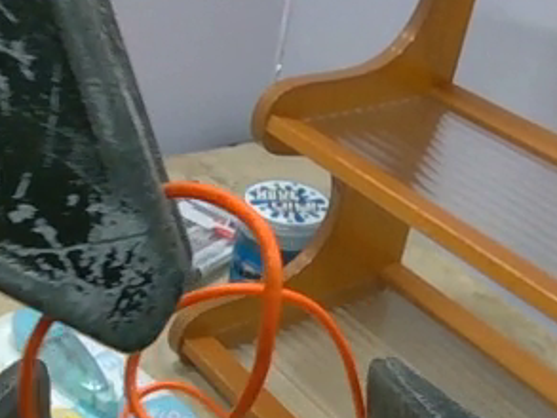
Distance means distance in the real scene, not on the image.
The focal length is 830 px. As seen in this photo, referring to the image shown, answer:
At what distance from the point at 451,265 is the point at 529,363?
0.131 m

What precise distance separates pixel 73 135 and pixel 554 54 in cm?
52.1

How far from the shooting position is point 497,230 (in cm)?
39.0

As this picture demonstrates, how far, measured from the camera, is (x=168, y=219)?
9.3cm

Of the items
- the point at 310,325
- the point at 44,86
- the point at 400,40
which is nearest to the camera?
the point at 44,86

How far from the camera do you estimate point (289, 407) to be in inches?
19.01

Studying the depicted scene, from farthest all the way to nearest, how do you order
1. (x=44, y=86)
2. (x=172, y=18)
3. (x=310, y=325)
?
(x=172, y=18)
(x=310, y=325)
(x=44, y=86)

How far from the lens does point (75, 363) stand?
1.516ft

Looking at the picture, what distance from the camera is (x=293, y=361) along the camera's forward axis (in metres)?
0.520

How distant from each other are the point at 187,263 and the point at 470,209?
0.322 metres

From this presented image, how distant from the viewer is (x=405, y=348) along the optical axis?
21.34 inches

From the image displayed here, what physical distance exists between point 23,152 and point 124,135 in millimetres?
11

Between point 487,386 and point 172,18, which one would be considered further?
point 172,18

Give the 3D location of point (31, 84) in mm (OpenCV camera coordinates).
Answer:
(-26, -13, 87)

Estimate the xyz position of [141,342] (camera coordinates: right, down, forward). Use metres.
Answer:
(-0.016, 0.016, 0.094)

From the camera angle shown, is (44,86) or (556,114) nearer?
(44,86)

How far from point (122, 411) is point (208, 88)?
16.28 inches

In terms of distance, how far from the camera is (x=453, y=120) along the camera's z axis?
0.496 meters

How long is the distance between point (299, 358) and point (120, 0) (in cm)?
35.2

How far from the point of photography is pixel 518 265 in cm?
35.1

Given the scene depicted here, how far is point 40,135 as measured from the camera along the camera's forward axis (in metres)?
0.088

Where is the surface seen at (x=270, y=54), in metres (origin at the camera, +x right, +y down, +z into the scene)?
(-0.010, -0.148, 0.819)

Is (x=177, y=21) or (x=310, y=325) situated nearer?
(x=310, y=325)
